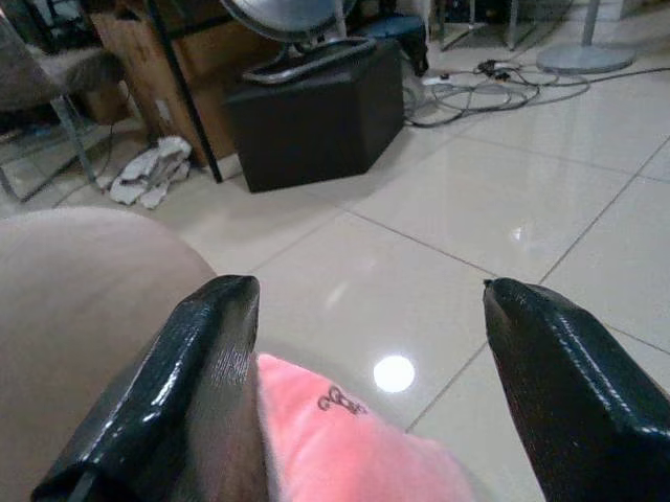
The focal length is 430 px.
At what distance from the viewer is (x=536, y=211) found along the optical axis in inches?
40.24

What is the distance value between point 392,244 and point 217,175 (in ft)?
2.212

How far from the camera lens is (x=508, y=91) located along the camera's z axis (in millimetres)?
1567

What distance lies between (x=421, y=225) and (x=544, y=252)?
0.282 meters

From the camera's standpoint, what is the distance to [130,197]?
1381mm

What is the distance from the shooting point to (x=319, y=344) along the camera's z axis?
830 millimetres

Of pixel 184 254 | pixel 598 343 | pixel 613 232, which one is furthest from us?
pixel 613 232

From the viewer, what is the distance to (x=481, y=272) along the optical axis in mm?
907

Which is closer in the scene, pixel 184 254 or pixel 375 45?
pixel 184 254

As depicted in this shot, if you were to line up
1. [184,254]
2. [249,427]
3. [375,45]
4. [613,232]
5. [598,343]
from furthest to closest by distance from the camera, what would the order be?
[375,45]
[613,232]
[184,254]
[249,427]
[598,343]

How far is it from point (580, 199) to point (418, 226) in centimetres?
39.6

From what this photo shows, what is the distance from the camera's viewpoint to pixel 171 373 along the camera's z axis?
0.063m

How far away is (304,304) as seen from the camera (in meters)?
0.913

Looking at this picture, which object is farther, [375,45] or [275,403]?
[375,45]

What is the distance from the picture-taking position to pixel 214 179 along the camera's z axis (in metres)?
1.409

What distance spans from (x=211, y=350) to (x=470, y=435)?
69.0 cm

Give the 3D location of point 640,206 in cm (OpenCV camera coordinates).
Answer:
(69.1, -10.4, 98.2)

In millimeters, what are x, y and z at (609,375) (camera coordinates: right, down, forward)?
(40, 18, 63)

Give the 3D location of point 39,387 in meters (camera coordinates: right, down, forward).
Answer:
(-0.244, 0.111, 0.347)

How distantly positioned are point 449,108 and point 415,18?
328 mm

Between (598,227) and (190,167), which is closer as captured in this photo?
(598,227)

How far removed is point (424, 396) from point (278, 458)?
443 mm

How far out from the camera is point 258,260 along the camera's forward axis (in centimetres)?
104.3
